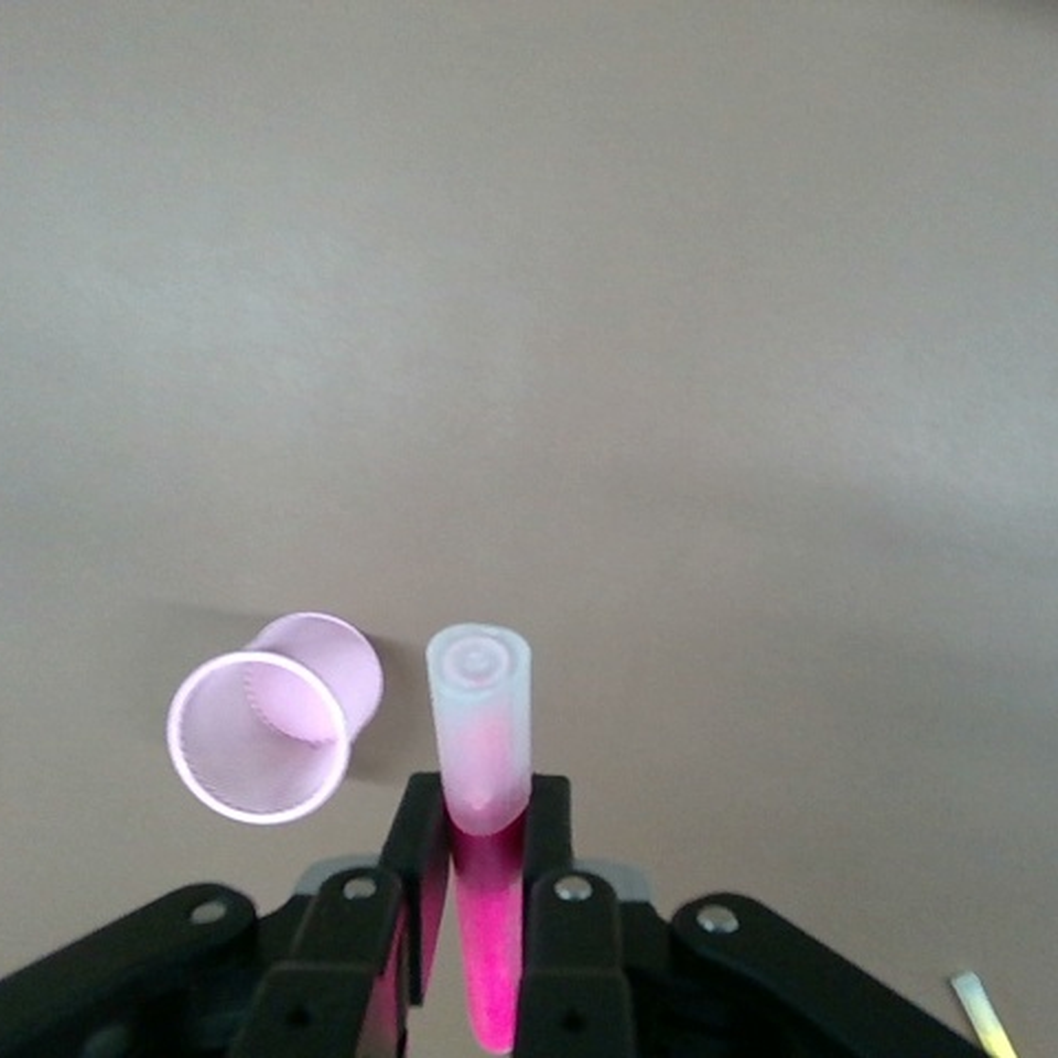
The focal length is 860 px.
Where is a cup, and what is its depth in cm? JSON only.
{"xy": [265, 721], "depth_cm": 51.7}
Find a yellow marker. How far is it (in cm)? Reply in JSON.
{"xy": [981, 1015], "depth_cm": 53.6}
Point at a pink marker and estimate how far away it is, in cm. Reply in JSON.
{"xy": [477, 662], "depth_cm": 13.0}
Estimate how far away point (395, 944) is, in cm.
11.1
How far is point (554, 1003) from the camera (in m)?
0.09
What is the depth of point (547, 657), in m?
0.51
